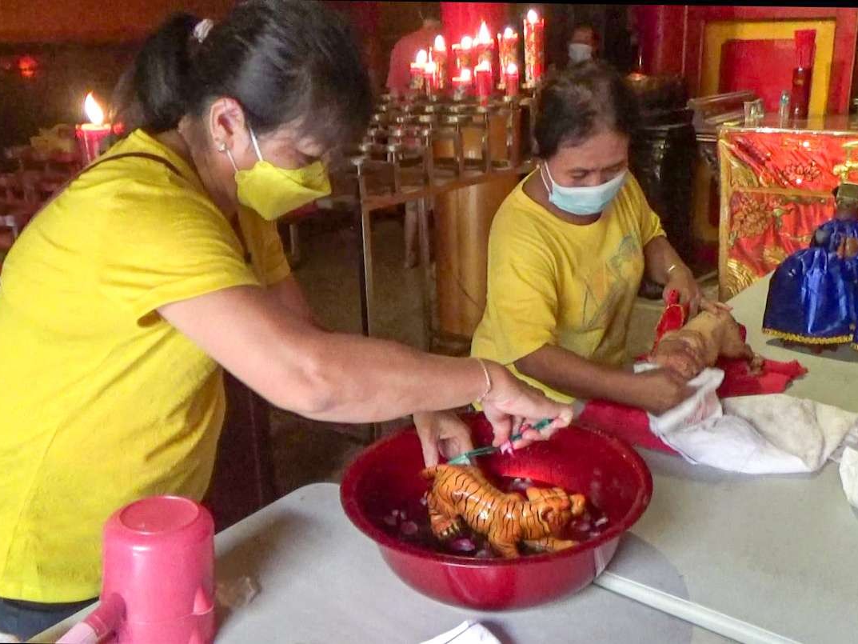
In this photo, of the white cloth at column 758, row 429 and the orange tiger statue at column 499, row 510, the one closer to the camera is the orange tiger statue.
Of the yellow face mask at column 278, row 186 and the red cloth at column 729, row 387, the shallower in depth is the yellow face mask.
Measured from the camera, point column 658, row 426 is 1.67m away.
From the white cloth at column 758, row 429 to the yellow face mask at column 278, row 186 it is 0.73m.
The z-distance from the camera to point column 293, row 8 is 1.38m.
